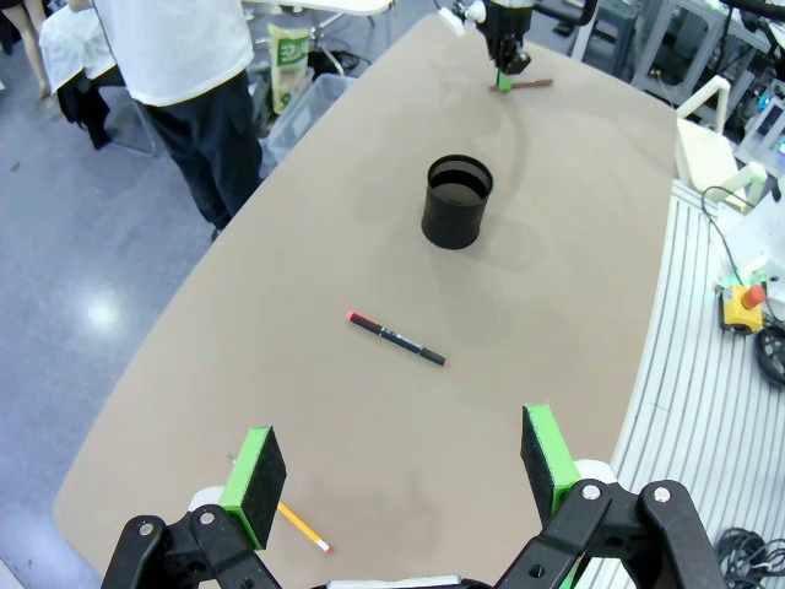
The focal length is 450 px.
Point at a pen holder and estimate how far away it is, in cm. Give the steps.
Position in the image: (459, 180)
Opposite edges: (451, 247), (462, 156)
Size in pixels = √((462 − 451)² + (247 − 156)²) = 92 px
True size ≈ 12.3 cm
Depth = focal length × true size ÷ size in pixels = 450 × 12.3 ÷ 92 = 60.2 cm
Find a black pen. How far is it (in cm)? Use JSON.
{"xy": [352, 315], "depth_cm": 54.8}
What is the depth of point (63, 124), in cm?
206.3
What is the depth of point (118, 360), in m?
1.478
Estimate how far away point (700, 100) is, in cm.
101.6
